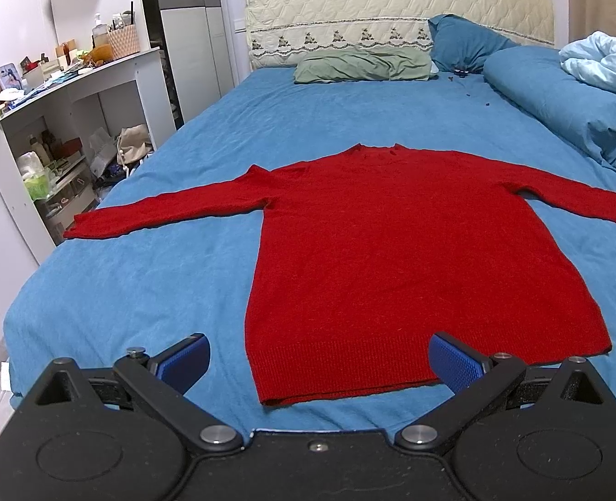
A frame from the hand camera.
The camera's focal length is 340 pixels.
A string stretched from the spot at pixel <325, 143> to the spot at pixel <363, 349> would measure 59.0 cm.
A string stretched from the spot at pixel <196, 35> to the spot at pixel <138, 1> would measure 55.7 cm.
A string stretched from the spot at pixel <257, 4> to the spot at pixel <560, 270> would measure 187.4 cm.
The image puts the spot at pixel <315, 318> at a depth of 32.0 cm.
